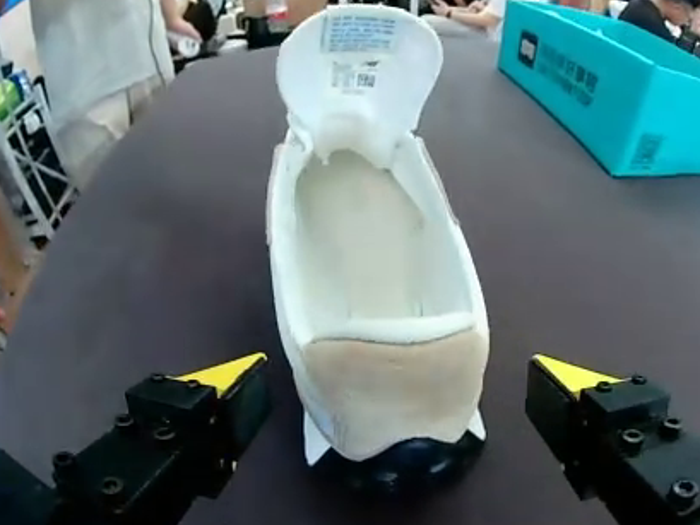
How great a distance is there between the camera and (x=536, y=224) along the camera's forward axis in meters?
0.276

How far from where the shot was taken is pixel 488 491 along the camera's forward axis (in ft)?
0.497

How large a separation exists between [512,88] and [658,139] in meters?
0.270

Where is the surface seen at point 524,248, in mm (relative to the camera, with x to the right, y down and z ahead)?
(136, -9, 259)

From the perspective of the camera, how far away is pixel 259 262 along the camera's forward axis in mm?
271

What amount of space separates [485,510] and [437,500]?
26 millimetres

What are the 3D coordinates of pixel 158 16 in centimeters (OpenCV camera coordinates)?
(-54.4, -62.8, 69.5)

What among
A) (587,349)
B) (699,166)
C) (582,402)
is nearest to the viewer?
(582,402)

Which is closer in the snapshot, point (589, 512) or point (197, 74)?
point (589, 512)

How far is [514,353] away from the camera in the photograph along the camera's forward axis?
20.3cm

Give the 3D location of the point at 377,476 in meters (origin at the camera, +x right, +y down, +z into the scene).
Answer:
(0.010, 0.111, 0.163)

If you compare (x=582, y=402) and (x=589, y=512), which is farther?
(x=589, y=512)

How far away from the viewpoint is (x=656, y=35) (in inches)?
35.96

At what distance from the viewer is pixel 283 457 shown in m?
0.175

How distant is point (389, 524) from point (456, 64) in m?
0.666

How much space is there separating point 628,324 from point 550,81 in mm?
364

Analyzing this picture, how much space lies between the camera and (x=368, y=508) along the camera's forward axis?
0.154 meters

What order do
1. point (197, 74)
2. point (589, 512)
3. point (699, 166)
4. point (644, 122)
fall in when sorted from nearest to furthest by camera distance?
1. point (589, 512)
2. point (644, 122)
3. point (699, 166)
4. point (197, 74)

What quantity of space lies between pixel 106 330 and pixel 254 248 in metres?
0.142

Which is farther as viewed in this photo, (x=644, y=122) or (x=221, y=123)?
(x=221, y=123)

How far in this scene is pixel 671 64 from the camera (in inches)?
14.47

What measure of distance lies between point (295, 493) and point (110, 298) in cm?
21.3

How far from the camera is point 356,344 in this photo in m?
0.100
